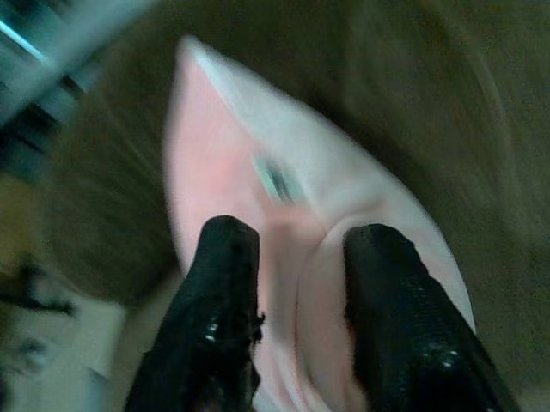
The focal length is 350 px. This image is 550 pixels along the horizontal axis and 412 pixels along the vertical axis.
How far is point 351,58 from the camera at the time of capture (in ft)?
0.960

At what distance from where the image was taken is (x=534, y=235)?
185 millimetres

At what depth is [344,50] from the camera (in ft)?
0.979

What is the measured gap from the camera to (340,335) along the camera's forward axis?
0.084m

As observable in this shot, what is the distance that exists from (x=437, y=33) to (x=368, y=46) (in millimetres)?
57

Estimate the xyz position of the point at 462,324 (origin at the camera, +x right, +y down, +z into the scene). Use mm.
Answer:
(34, 22, 63)

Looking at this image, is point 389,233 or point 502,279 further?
point 502,279

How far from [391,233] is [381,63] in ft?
0.720

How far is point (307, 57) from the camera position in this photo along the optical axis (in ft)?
1.092

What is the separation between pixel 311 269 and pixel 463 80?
0.186 metres

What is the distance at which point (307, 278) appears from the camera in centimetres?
10.2

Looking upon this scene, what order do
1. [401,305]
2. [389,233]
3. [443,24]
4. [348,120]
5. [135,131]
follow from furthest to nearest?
[135,131]
[348,120]
[443,24]
[389,233]
[401,305]

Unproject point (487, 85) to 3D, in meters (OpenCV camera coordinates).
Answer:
(0.128, -0.071, 0.208)

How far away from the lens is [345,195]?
0.396 ft

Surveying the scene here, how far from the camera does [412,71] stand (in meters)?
0.244

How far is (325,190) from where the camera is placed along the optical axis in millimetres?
124

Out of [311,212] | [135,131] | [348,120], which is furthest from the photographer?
[135,131]

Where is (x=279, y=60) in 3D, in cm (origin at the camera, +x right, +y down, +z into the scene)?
(0.5, -14.7, 35.8)

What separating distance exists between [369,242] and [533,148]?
164mm

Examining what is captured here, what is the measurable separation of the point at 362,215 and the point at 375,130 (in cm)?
18.5

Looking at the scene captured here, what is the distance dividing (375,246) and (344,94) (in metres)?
0.255

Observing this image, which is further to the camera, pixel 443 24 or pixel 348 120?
pixel 348 120

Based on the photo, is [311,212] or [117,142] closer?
[311,212]
